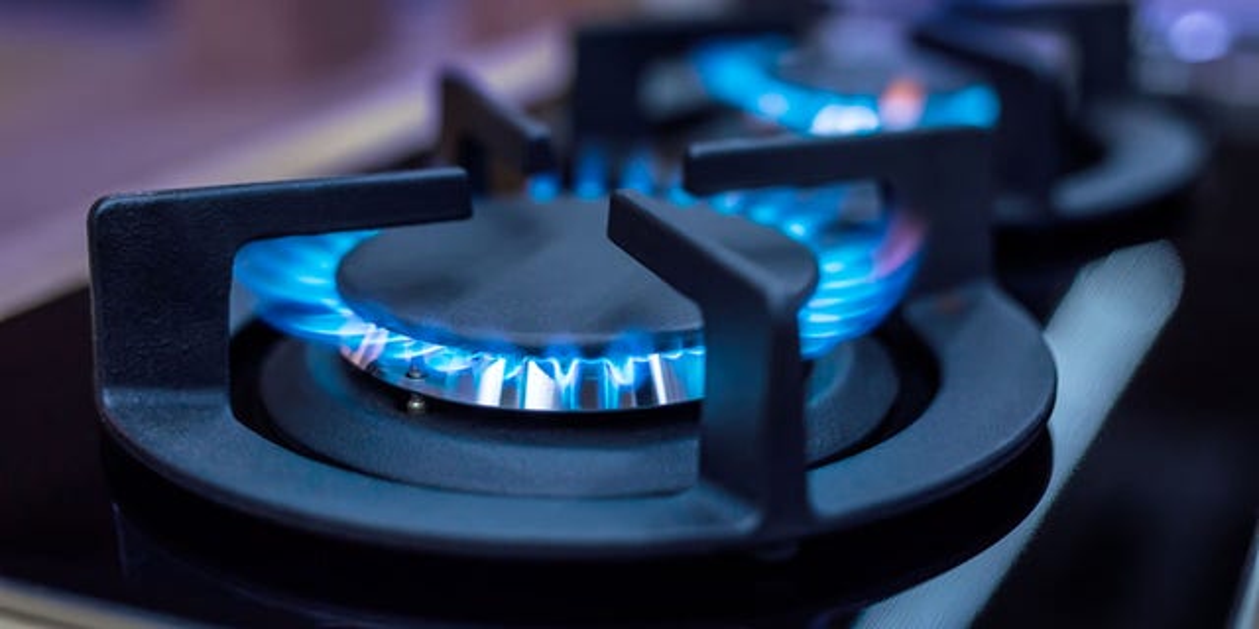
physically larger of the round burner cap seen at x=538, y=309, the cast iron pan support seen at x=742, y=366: the cast iron pan support
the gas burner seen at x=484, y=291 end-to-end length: 8.1 inches
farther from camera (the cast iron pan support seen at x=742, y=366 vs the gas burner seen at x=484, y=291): the gas burner
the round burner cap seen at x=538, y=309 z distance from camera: 18.8 inches
